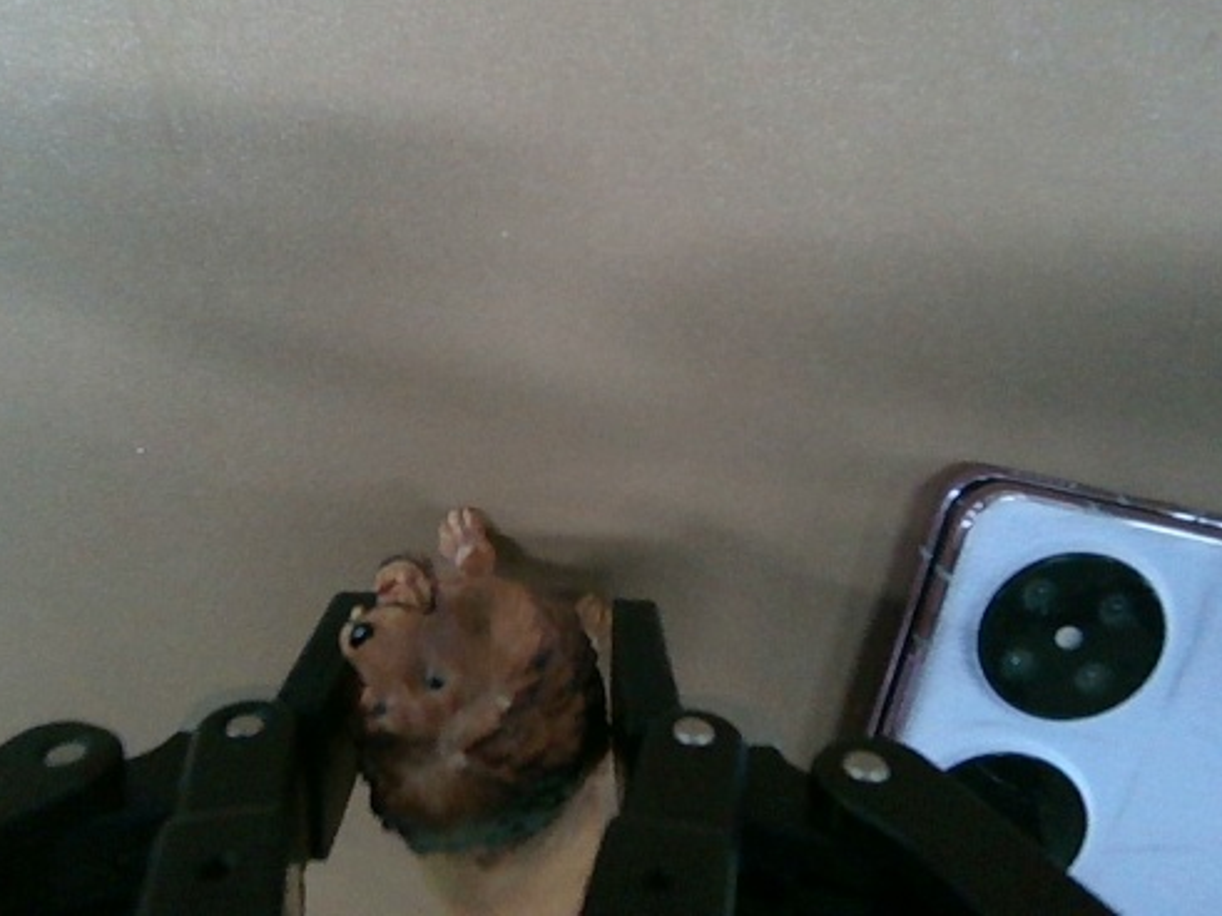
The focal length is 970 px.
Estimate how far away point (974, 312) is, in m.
0.17
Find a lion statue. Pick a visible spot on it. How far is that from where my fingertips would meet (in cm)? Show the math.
Where the fingertips would meet: at (492, 694), depth ≈ 16.4 cm
Lion statue: at (471, 720), depth ≈ 11.8 cm
Forward = object depth − fingertip depth = 11.8 − 16.4 = -4.6 cm
Right of the fingertips ≈ 0.0 cm
Down from the fingertips ≈ -1.4 cm
Straight-line distance = √(forward² + right² + down²) = √((-4.6)² + 0.0² + (-1.4)²) = 4.8 cm
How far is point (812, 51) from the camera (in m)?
0.16
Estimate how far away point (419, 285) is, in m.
0.17
